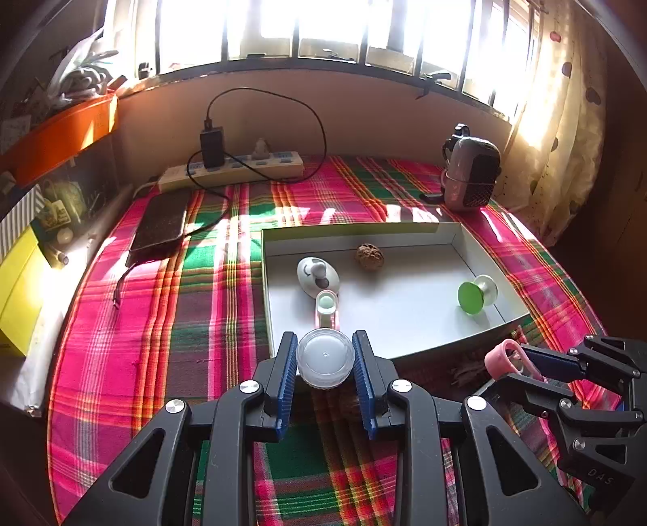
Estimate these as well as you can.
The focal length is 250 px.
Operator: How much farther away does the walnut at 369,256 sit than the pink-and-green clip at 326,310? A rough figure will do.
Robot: ~5 centimeters
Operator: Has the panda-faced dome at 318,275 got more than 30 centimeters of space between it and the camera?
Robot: nope
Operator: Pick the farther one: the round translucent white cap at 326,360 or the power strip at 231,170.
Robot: the power strip
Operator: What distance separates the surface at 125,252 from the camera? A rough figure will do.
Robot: ~24 centimeters
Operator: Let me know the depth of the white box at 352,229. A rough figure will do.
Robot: ~25 centimeters
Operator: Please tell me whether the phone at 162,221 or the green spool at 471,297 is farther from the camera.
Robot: the phone
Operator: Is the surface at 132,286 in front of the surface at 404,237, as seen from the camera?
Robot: yep
